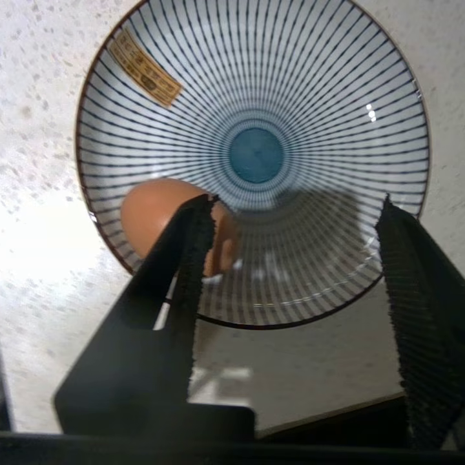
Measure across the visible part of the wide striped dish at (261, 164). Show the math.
True size ≈ 18.0 cm
Opposite edges: (78, 164), (428, 164)
Apparent size = 428 - 78 = 350 px
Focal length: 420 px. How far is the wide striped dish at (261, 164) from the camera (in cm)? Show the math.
Distance from the camera = focal length * true size / apparent size = 420 * 18.0 / 350 = 21.6 cm
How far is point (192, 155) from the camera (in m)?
0.22
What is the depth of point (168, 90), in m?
0.22
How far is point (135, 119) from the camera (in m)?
0.21
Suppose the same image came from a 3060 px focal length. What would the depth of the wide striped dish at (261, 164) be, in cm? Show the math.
Distance from the camera = focal length * true size / apparent size = 3060 * 18.0 / 350 = 157.4 cm
